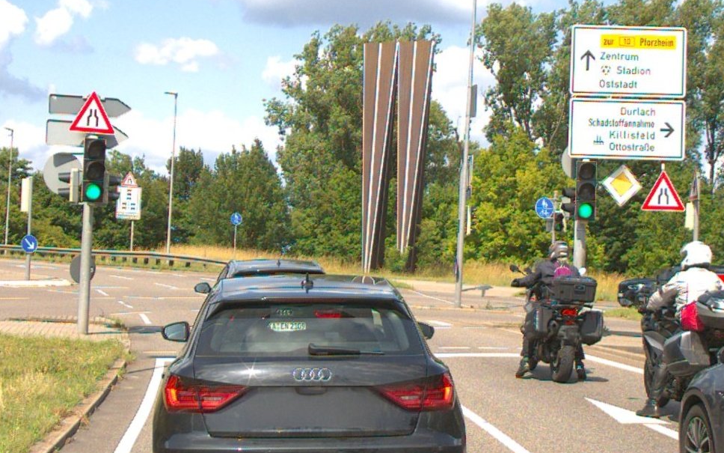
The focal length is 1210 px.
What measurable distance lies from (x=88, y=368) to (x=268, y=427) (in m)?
9.27

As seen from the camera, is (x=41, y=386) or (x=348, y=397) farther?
(x=41, y=386)

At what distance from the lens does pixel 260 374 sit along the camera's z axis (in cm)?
615

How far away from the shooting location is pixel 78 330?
881 inches

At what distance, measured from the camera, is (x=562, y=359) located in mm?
15055

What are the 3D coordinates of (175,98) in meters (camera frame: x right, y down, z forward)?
(-9.33, -6.08, 60.16)

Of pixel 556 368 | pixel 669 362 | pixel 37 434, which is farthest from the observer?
pixel 556 368

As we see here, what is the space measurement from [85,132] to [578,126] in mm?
9482

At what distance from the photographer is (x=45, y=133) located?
2166 centimetres

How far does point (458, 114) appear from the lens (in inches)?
1730

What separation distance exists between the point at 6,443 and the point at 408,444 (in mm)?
3606

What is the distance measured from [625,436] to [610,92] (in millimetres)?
14080

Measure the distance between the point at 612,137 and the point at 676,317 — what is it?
12.0 metres

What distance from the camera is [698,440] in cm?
826

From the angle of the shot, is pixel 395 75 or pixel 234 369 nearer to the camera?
pixel 234 369

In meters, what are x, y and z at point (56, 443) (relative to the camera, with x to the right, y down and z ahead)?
(-2.41, 1.63, 9.41)

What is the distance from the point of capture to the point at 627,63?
938 inches

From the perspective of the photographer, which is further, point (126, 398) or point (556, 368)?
point (556, 368)

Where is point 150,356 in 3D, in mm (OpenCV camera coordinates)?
(-3251, 1911, 18441)

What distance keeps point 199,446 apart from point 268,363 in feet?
1.80

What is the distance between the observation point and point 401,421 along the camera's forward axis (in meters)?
6.28

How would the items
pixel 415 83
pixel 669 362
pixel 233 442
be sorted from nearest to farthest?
1. pixel 233 442
2. pixel 669 362
3. pixel 415 83

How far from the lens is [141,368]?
659 inches
